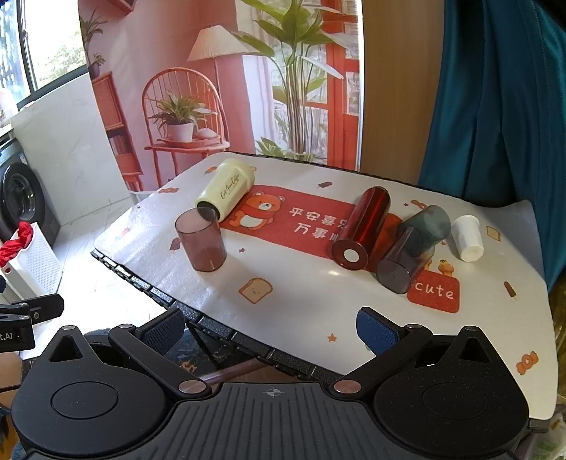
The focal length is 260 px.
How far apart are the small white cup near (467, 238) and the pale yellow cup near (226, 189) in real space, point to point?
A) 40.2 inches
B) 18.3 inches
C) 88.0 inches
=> B
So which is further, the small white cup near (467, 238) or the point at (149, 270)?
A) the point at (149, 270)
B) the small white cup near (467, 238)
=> A
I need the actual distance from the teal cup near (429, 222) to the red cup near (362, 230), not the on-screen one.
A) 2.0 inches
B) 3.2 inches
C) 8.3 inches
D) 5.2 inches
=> D
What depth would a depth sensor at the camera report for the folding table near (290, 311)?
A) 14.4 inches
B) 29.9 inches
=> A
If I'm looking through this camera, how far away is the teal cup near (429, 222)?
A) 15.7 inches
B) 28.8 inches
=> A
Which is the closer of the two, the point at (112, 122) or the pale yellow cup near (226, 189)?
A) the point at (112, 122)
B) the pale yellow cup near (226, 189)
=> B
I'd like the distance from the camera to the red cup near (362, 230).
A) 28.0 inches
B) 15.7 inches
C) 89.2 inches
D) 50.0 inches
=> B
